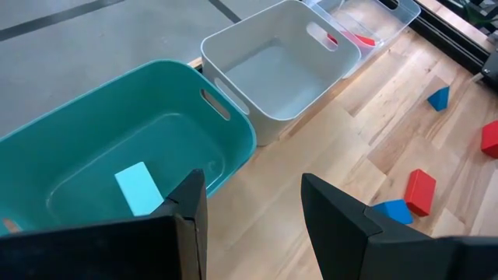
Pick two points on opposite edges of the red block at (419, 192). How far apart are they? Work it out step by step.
True span ~ 3.5 cm
Edges: (406, 189), (432, 195)
Apparent span = sqrt((432 - 406)**2 + (195 - 189)**2) = 27 px
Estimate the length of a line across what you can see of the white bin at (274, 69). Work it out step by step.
True span ~ 16.0 cm
Edges: (239, 22), (313, 102)
Apparent span = sqrt((313 - 239)**2 + (102 - 22)**2) = 109 px
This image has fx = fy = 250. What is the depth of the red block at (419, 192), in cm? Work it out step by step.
Depth = focal length * true span / apparent span = 250 * 3.5 / 27 = 32.4 cm
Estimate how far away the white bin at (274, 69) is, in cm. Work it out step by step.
Depth = focal length * true span / apparent span = 250 * 16.0 / 109 = 36.7 cm
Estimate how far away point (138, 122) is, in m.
0.300
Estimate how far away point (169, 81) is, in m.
0.286
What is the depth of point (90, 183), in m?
0.265
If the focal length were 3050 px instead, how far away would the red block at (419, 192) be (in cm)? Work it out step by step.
Depth = focal length * true span / apparent span = 3050 * 3.5 / 27 = 395.4 cm
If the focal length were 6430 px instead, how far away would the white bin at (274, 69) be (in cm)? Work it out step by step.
Depth = focal length * true span / apparent span = 6430 * 16.0 / 109 = 943.9 cm
